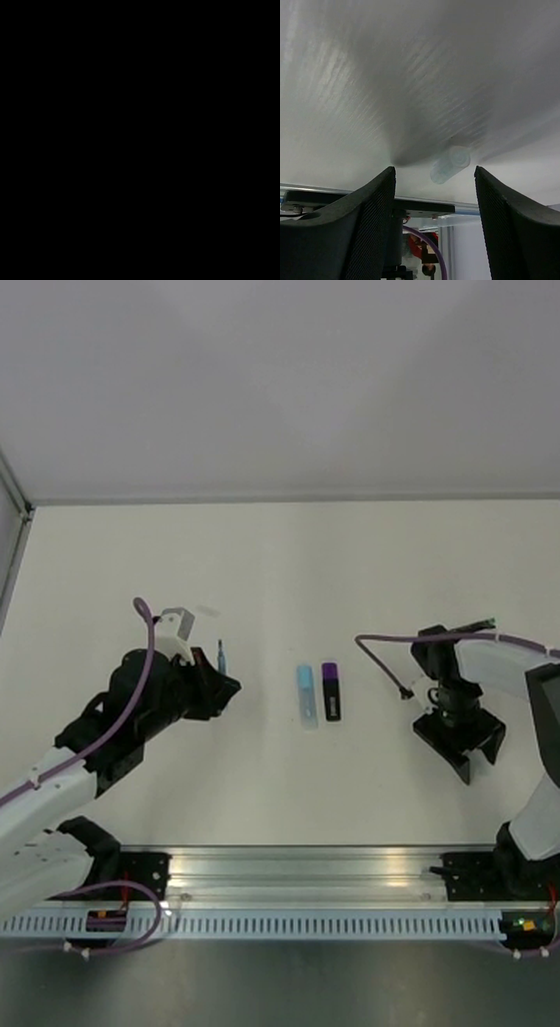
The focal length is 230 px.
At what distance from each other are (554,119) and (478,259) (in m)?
0.526

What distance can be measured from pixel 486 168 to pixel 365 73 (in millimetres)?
122

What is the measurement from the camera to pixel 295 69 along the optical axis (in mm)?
71

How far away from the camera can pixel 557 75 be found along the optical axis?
7.1 centimetres

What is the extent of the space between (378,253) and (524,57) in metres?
0.102

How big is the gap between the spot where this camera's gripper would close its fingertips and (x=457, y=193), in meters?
0.110

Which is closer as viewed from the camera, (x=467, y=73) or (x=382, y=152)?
(x=467, y=73)

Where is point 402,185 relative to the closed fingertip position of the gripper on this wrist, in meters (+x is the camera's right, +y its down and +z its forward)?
(-0.025, 0.020, 0.062)

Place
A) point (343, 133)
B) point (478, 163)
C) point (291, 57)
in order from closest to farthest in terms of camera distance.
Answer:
point (291, 57), point (343, 133), point (478, 163)

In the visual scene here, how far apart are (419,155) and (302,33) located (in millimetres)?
92

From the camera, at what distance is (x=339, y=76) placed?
0.241ft

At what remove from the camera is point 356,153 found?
0.137 meters

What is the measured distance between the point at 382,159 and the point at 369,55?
0.289 feet

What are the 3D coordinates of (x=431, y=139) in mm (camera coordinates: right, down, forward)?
(6, 0, 117)

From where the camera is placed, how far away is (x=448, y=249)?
59.7 cm

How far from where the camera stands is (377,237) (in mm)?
105

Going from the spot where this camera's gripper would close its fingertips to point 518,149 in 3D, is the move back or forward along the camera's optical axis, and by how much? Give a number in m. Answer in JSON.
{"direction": "back", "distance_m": 0.018}

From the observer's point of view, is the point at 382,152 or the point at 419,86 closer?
the point at 419,86

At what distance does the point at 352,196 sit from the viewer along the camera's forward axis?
99mm

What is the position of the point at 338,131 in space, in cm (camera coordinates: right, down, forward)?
(-3.8, -0.4, 11.0)

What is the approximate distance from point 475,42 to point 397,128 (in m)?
0.056

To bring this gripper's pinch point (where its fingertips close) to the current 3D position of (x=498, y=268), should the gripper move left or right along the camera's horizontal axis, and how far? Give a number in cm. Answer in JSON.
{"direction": "right", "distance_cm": 2.3}

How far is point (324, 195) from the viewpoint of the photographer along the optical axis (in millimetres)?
227

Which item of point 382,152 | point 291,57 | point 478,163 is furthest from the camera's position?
point 478,163

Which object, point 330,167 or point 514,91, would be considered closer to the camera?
point 514,91

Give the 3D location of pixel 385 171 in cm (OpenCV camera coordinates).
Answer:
(-2.0, 1.9, 13.7)

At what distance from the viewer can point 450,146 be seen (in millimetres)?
126
